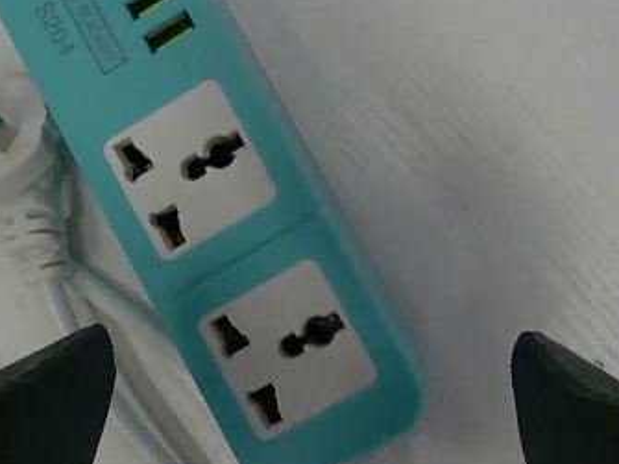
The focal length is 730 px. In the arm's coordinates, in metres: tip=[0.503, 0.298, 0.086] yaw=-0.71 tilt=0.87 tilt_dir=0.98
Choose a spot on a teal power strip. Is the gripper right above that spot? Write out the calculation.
Teal power strip: pixel (252, 265)
Going straight down, the gripper lands at: (327, 333)
Offset right in the picture ≈ -0.018 m
Offset up in the picture ≈ 0.016 m
Picture right, in the arm's axes = (cos(yaw), sin(yaw)) = (cos(-0.71), sin(-0.71)) = (0.758, -0.652)
Picture up, in the arm's axes = (-sin(yaw), cos(yaw)) = (0.652, 0.758)
Move = offset right × picture right + offset up × picture up = -0.018 × (0.758, -0.652) + 0.016 × (0.652, 0.758) = (-0.003, 0.024) m
New position = tip + move = (0.503, 0.298) + (-0.003, 0.024) = (0.500, 0.322) m
Length of the move = √((-0.003)² + 0.024²) = 0.024 m
Lined up (within 0.02 m)? 0.024 ≥ 0.02, so no
